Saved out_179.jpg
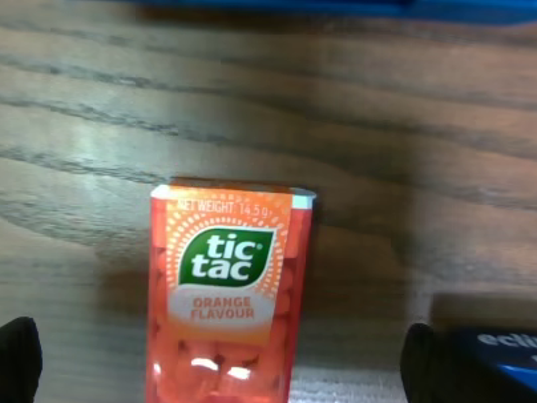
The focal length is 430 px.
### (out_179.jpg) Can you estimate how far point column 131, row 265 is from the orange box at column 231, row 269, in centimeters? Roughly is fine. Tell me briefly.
About 3 cm, straight-line.

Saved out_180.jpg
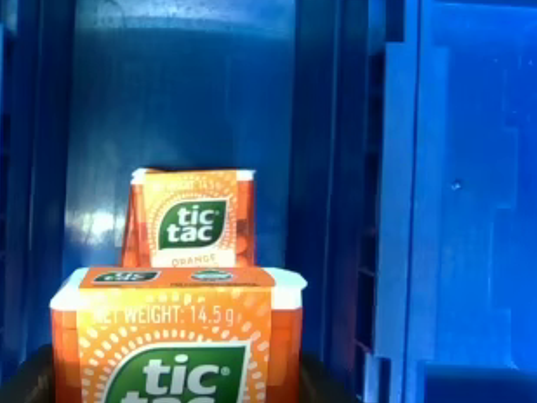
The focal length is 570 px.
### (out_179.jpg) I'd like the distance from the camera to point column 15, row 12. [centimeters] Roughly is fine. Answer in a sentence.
Point column 15, row 12 sits about 10 cm away.

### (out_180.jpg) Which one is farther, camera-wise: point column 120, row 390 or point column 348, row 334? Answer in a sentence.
Point column 348, row 334 is more distant.

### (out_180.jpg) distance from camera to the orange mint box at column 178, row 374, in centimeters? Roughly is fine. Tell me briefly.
Roughly 7 cm.

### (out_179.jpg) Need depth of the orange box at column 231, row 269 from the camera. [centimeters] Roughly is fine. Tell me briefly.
Close to 10 cm.

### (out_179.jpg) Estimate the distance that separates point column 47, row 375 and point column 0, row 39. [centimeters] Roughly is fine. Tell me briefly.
roughly 9 cm

